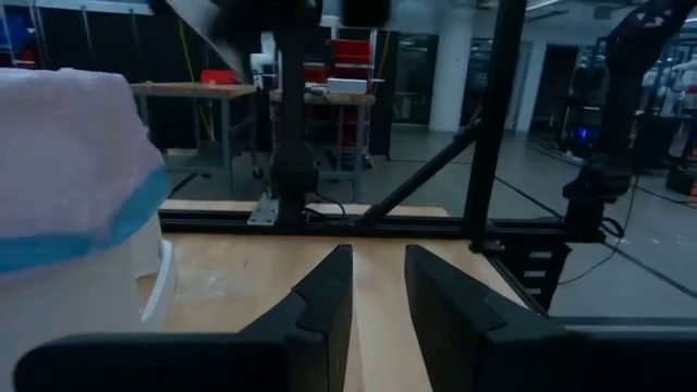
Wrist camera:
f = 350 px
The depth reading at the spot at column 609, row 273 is 2.15 meters.
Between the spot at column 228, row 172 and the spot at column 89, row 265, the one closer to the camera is the spot at column 89, row 265.
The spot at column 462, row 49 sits 4.98 meters from the camera.
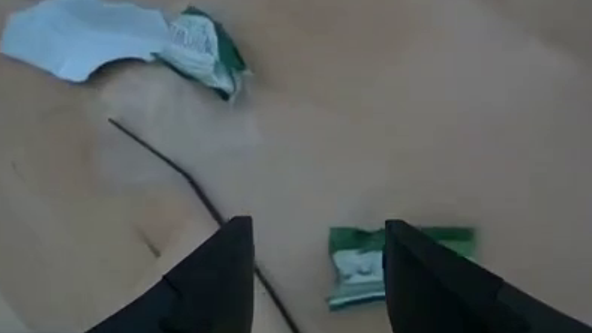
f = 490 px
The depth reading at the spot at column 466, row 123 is 0.18 meters.
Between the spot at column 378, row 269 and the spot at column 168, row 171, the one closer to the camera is the spot at column 378, row 269.
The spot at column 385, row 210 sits 0.18 meters from the camera.
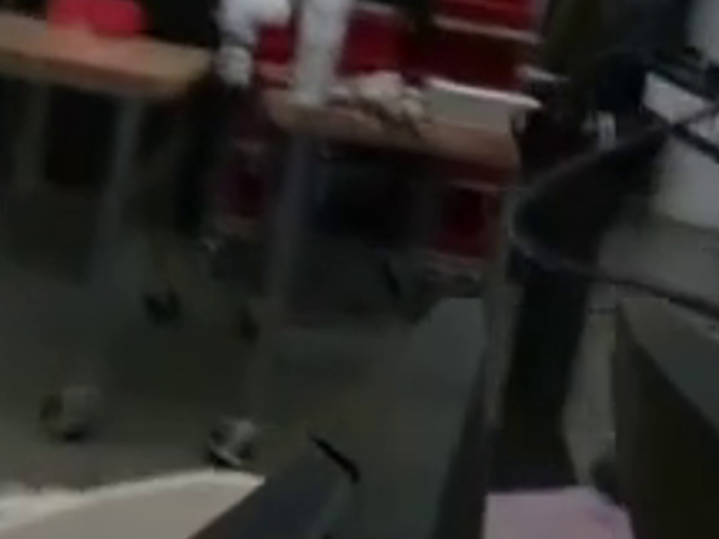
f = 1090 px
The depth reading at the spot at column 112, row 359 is 3.48 meters.
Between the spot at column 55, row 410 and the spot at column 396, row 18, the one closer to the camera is the spot at column 55, row 410.
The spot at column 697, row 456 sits 0.08 meters from the camera.
